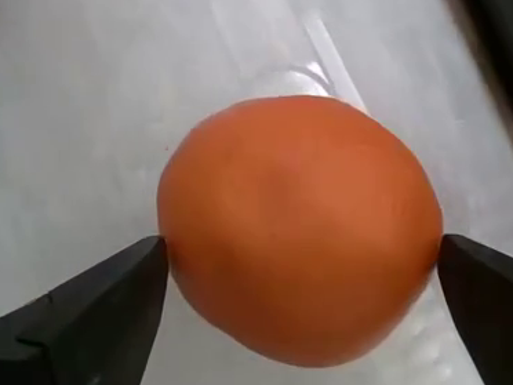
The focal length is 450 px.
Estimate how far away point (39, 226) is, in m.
0.182
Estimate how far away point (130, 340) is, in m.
0.084
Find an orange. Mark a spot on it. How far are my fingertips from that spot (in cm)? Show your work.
Where the fingertips would meet: at (305, 257), depth ≈ 10.9 cm
Orange: at (294, 222), depth ≈ 9.7 cm
Ahead = object depth - fingertip depth = 9.7 - 10.9 = -1.2 cm
Right of the fingertips ≈ -0.3 cm
Down from the fingertips ≈ -0.9 cm
Total distance = √(ahead² + right² + down²) = √((-1.2)² + (-0.3)² + (-0.9)²) = 1.5 cm
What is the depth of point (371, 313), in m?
0.099
